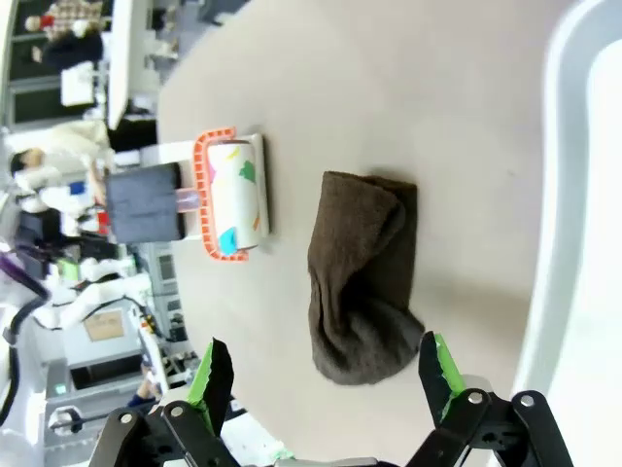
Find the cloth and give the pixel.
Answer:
(365, 276)

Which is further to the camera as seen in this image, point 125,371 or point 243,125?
point 125,371

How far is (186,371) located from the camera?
219.8 cm

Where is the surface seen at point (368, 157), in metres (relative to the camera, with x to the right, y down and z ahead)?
(0.041, -0.059, 0.244)

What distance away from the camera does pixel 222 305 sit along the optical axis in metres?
0.552

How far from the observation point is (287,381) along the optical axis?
41.5 cm

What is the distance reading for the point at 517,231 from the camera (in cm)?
16.5

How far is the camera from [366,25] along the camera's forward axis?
21.7 centimetres

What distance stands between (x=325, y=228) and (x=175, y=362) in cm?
239.7

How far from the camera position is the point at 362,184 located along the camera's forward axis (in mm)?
210

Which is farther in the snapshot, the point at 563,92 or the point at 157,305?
the point at 157,305

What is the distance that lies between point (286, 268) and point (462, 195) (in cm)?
21.5

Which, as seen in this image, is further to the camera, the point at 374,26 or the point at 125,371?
the point at 125,371

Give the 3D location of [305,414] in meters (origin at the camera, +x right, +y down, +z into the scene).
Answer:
(-0.006, 0.210, 0.393)

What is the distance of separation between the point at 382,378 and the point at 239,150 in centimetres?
24.0

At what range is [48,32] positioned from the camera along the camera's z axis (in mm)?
2469

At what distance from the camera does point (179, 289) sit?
78.5 centimetres

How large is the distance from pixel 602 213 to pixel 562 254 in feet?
0.096
